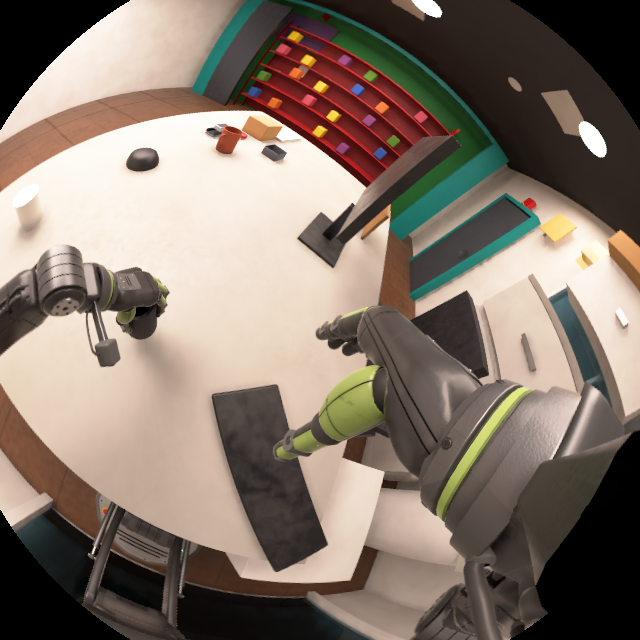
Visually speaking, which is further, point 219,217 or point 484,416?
point 219,217

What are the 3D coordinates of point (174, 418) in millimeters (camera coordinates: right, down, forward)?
(-319, 216, 387)

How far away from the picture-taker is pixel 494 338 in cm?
117.2

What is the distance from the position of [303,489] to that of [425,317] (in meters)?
1.248

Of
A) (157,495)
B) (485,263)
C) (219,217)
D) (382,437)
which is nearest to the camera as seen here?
(157,495)

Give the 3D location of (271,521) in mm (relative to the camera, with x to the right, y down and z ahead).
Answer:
(-117, 485, 376)

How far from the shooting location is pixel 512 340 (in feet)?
3.402

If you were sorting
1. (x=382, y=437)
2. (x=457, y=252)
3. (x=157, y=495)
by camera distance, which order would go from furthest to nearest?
1. (x=457, y=252)
2. (x=382, y=437)
3. (x=157, y=495)

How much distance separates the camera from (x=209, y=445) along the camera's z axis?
0.407m

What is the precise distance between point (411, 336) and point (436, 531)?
1.250 meters

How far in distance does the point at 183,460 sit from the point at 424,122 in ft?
17.145

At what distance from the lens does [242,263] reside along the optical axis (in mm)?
671

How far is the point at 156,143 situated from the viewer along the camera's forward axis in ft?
2.013

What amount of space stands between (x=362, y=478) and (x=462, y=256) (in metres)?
3.024

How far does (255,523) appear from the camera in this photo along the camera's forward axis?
1.163 ft

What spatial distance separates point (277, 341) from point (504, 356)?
1.328 m

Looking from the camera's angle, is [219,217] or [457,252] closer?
[219,217]

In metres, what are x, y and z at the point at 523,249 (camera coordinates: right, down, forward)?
(2.449, -0.848, 1.811)

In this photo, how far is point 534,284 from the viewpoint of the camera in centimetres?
105.9

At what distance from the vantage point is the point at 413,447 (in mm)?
64

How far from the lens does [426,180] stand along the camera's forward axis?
11.962 ft

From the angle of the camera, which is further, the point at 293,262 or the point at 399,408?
the point at 293,262

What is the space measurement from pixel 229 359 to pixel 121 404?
0.296 metres
